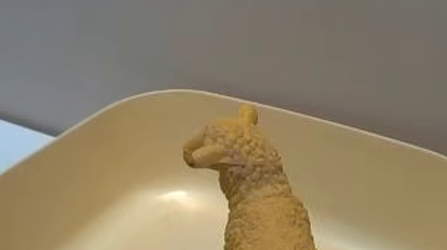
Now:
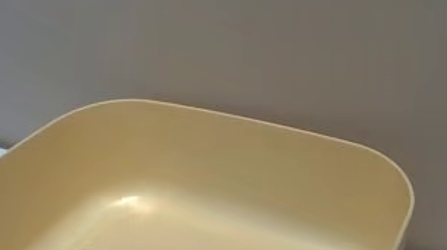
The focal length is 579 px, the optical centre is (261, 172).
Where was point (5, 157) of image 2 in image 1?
[52, 145]
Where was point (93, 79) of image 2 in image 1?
[144, 67]
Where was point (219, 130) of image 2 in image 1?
[277, 128]
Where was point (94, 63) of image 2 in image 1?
[147, 50]
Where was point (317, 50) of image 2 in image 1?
[393, 48]
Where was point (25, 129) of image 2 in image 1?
[68, 114]
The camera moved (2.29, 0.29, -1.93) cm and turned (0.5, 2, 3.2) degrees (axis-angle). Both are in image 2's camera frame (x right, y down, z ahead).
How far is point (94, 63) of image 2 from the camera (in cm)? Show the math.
Match in image 1: (147, 50)
Lens distortion: small
With the camera's turn undone = (147, 50) rotated by (-0.5, -2, -3.2) degrees = (120, 61)
Disparity in x = 120 − 94 = 26 px
Pixels from centre = 120 − 261 = -141 px
Depth = (focal length × move right − pixels from centre × move ahead) ÷ disparity = (579 × 2.29 − (-141) × (-1.93)) ÷ 26 = (1325.91 − 272.13) ÷ 26 = 1053.78 ÷ 26 = 40.5 cm
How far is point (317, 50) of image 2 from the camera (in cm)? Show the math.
Match in image 1: (393, 48)
Lens distortion: small
With the camera's turn undone = (393, 48) rotated by (-0.5, -2, -3.2) degrees = (365, 48)
Disparity in x = 365 − 317 = 48 px
Pixels from centre = 365 − 261 = 104 px
Depth = (focal length × move right − pixels from centre × move ahead) ÷ disparity = (579 × 2.29 − 104 × (-1.93)) ÷ 48 = (1325.91 − (-200.72)) ÷ 48 = 1526.63 ÷ 48 = 31.8 cm
